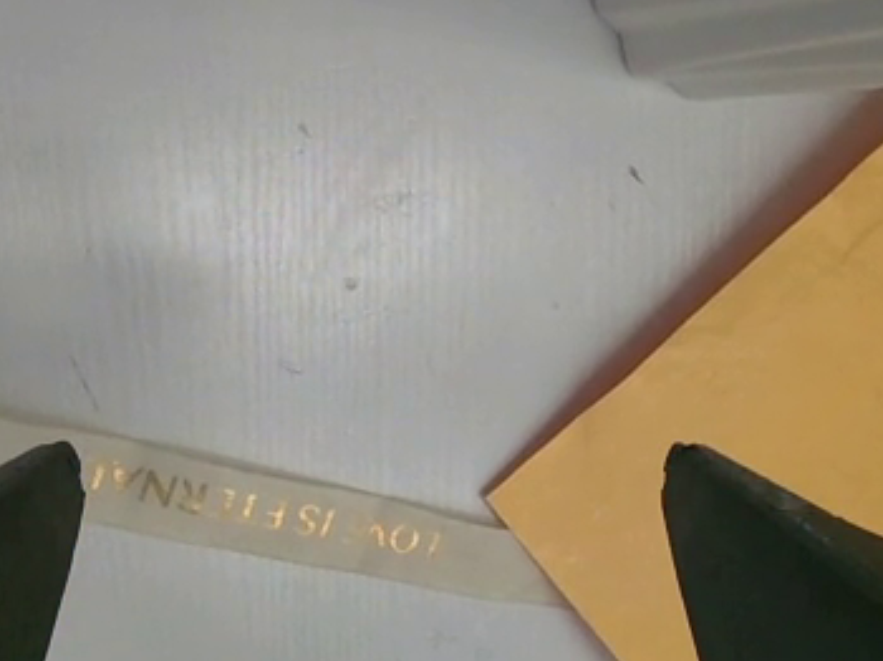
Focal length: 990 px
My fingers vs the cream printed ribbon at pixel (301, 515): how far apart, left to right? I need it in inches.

0.8 inches to the left

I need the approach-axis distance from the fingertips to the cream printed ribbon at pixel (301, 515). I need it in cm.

6.6 centimetres

